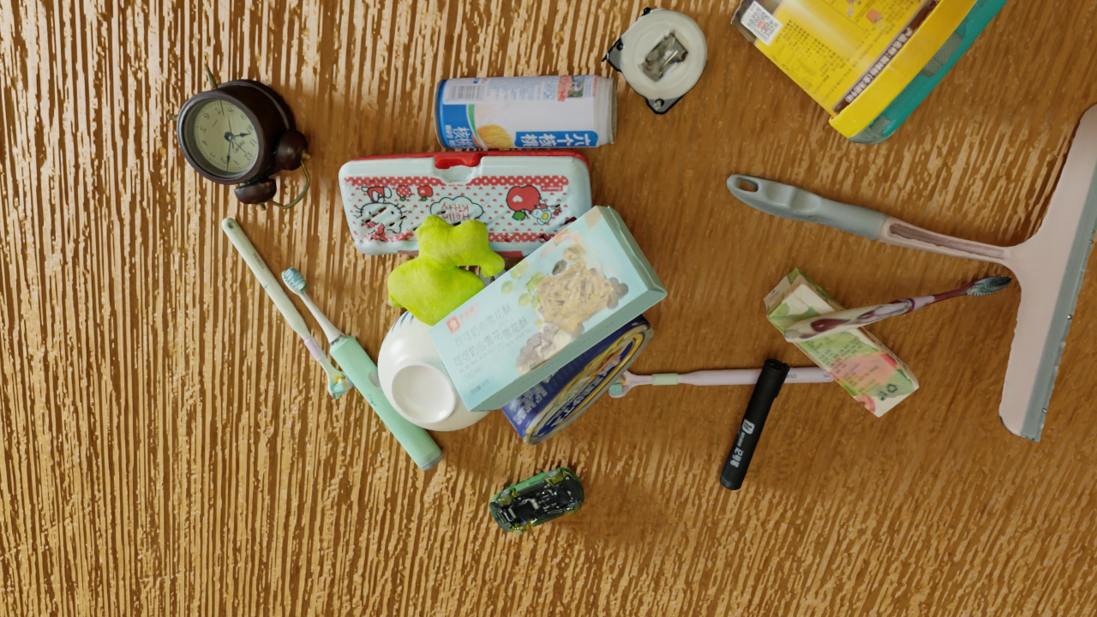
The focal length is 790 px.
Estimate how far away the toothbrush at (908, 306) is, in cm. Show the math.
Edges: (784, 335), (1010, 277)
Actual size across the line of sight ≈ 17.4 cm
Size in the image = √((1010 − 784)² + (335 − 277)²) = 233 px
Distance = focal length × actual size / size in the image = 790 × 17.4 / 233 = 59.0 cm
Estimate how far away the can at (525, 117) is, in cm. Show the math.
Edges: (434, 113), (615, 111)
Actual size across the line of sight ≈ 13.8 cm
Size in the image = √((615 − 434)² + (113 − 111)²) = 181 px
Distance = focal length × actual size / size in the image = 790 × 13.8 / 181 = 60.2 cm
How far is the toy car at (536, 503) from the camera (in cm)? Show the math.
Edges: (492, 517), (581, 482)
Actual size across the line of sight ≈ 8.8 cm
Size in the image = √((581 − 492)² + (517 − 482)²) = 96 px
Distance = focal length × actual size / size in the image = 790 × 8.8 / 96 = 72.4 cm
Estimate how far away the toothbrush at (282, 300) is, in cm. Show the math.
Edges: (222, 220), (344, 394)
Actual size across the line of sight ≈ 19.4 cm
Size in the image = √((344 − 222)² + (394 − 220)²) = 213 px
Distance = focal length × actual size / size in the image = 790 × 19.4 / 213 = 72.0 cm
